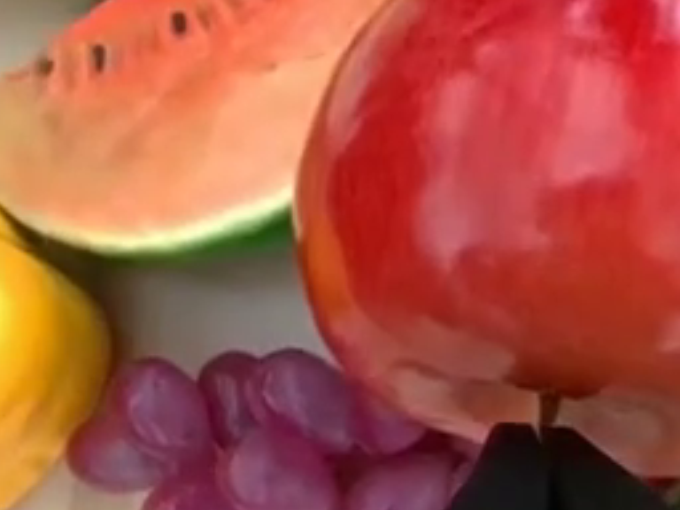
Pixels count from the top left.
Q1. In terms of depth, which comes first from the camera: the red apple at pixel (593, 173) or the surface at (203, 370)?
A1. The red apple at pixel (593, 173).

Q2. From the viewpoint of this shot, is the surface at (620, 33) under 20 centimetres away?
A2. Yes.

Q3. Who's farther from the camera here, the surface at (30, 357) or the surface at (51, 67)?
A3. The surface at (51, 67).

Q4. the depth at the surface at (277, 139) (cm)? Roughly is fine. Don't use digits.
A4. Seventeen centimetres.

